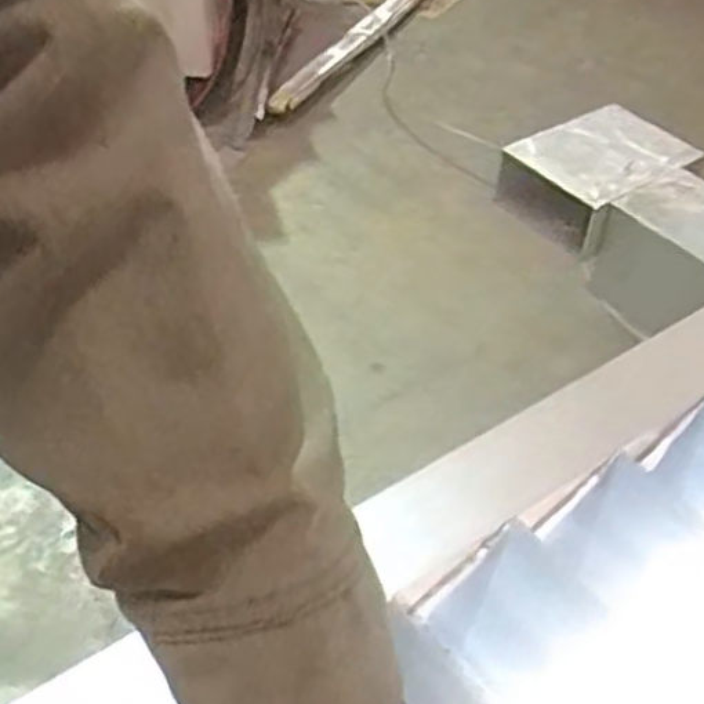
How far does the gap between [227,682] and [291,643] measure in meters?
0.024

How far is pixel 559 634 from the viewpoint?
0.446 meters

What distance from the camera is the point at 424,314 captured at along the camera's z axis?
175.2 cm

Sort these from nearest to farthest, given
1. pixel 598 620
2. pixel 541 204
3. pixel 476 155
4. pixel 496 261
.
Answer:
pixel 598 620
pixel 541 204
pixel 496 261
pixel 476 155

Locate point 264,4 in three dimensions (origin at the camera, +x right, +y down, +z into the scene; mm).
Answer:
(-220, -877, 2423)

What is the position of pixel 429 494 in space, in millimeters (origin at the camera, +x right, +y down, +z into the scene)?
(39, 71, 472)

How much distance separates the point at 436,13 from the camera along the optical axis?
254.6 cm

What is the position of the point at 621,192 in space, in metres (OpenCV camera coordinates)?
(0.233, -0.138, 0.811)

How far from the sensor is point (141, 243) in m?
0.258

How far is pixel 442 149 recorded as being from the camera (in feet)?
7.082

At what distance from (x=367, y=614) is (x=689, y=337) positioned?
0.352m

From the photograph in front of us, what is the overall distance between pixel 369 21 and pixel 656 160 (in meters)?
1.706

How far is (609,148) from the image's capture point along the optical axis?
89.6 centimetres

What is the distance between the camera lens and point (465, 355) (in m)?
1.660

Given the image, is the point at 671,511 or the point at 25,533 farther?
the point at 25,533

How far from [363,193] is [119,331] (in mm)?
1850

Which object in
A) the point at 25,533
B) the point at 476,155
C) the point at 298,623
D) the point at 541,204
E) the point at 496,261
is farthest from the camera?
the point at 476,155

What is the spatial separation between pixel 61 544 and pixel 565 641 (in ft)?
3.733

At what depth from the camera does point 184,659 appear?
0.909 feet

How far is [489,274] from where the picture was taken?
1736mm

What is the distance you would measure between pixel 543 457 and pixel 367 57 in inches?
85.47

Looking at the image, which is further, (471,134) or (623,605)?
(471,134)

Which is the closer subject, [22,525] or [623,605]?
[623,605]
